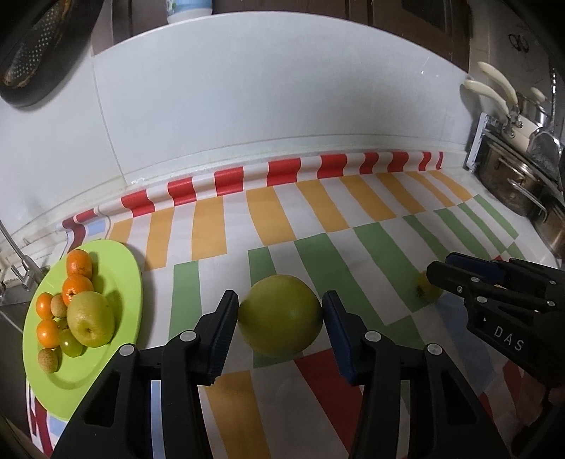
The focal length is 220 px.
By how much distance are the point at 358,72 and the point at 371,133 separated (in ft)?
0.356

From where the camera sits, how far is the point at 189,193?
0.890ft

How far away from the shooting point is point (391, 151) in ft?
1.015

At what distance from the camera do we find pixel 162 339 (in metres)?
0.148

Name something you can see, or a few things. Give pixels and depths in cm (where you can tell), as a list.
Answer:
- pear (90,318)
- worktop (353,226): 23.9 cm
- large green fruit (280,315): 9.9 cm
- tap (26,278)
- green plate (120,268): 18.2 cm
- white tiled wall (265,106): 24.2 cm

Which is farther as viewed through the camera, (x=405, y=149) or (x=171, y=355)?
(x=405, y=149)

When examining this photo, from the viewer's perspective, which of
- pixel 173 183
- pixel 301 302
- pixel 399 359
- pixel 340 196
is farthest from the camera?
pixel 340 196

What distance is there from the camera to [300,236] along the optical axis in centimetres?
22.9

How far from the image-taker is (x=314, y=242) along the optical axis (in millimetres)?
222

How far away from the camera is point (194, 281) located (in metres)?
0.191

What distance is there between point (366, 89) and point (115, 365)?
38.2 centimetres

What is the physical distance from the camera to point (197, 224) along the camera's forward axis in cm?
24.9

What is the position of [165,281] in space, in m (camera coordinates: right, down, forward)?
(-0.112, 0.041, 0.190)

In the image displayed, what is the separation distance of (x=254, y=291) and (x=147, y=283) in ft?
0.476

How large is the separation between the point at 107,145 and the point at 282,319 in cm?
30.5

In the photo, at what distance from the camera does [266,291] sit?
107 mm

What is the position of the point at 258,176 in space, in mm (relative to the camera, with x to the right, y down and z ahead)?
(-29, -85, 283)

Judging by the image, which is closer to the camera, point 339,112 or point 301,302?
point 301,302
